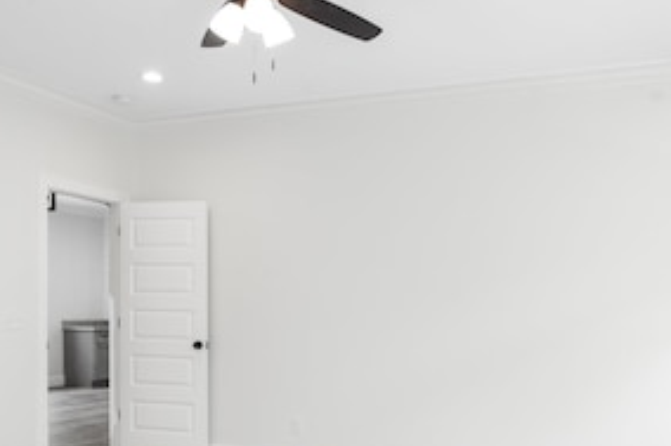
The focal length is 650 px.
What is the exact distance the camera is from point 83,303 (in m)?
11.1

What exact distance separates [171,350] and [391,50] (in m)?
3.01

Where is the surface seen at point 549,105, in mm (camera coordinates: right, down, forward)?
(1476, -784, 4545)

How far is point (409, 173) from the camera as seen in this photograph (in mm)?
4896

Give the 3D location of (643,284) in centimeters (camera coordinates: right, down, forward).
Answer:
(201, 41, 413)

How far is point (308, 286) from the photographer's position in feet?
16.8

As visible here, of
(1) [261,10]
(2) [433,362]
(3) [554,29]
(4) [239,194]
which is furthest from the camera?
(4) [239,194]

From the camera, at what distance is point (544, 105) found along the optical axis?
4558 mm

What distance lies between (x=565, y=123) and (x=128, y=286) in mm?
3741

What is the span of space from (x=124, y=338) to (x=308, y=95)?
8.54 feet

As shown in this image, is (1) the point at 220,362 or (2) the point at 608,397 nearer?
(2) the point at 608,397

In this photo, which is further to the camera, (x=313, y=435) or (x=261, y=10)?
(x=313, y=435)

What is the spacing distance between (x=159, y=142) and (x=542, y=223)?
3.35 m

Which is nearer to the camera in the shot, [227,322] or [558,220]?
[558,220]

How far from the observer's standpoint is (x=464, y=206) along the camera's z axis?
4.69m

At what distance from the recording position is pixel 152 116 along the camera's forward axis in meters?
5.76

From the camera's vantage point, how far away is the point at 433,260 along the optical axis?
4.73 meters

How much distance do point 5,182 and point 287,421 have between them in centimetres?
272

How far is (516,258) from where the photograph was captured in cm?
448

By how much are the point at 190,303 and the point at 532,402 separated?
2.86 metres

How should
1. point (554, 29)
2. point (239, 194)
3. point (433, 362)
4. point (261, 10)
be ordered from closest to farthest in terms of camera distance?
1. point (261, 10)
2. point (554, 29)
3. point (433, 362)
4. point (239, 194)

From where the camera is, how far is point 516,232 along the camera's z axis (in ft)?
14.8

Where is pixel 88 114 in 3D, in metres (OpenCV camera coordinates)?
(-2.01, -0.85, 5.52)
